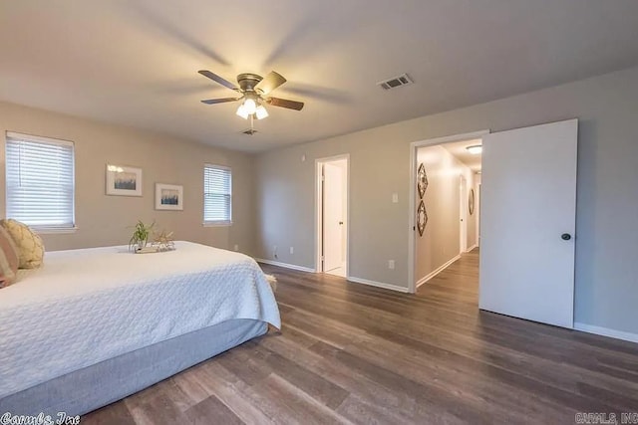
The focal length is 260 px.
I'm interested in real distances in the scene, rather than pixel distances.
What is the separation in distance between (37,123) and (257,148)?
3033 millimetres

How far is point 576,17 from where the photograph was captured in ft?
5.47

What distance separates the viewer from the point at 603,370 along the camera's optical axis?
1864 millimetres

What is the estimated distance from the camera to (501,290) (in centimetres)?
288

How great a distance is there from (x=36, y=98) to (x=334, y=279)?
4388mm

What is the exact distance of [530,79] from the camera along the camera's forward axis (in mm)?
2441

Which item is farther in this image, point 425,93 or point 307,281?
point 307,281

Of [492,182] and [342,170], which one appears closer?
[492,182]

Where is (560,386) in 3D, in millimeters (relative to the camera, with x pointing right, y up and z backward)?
(1576, -1137, -1695)

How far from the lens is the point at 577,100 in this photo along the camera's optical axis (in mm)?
2510

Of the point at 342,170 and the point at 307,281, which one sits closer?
the point at 307,281

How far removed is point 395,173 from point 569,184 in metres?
1.84

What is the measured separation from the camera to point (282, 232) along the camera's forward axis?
5242 millimetres

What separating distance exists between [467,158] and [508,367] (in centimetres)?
547

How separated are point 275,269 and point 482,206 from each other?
358 centimetres

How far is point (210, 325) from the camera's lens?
199 centimetres

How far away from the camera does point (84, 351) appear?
142cm

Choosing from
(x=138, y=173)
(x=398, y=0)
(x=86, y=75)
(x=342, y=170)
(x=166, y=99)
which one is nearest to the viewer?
(x=398, y=0)

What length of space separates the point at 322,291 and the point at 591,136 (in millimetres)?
3347

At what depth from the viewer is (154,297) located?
5.56 feet

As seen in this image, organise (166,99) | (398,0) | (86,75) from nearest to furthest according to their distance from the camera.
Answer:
(398,0) → (86,75) → (166,99)

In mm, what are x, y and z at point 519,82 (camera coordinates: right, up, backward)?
(1929, 1254, -2498)

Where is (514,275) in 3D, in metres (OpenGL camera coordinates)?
(2.11, -0.68, -2.80)
